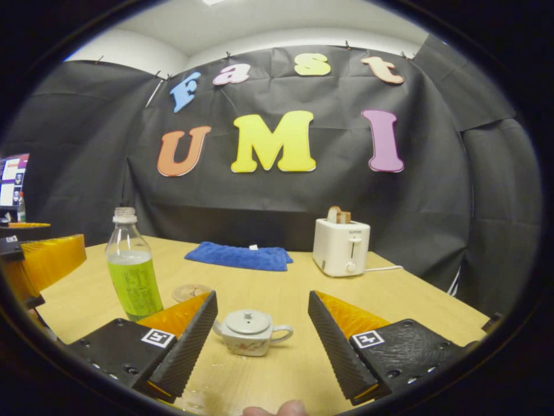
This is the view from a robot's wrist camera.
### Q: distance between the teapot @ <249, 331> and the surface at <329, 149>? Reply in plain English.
Taking depth into account, the teapot @ <249, 331> and the surface at <329, 149> are 72.8 centimeters apart.

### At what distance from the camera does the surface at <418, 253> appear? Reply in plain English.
The camera is separated from the surface at <418, 253> by 61.6 centimeters.

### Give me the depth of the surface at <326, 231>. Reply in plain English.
The surface at <326, 231> is at a depth of 53.4 centimeters.

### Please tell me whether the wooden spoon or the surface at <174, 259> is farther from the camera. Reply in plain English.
I'd need a view that shows the wooden spoon, and this one doesn't.

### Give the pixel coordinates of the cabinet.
There isn't a cabinet in this view.

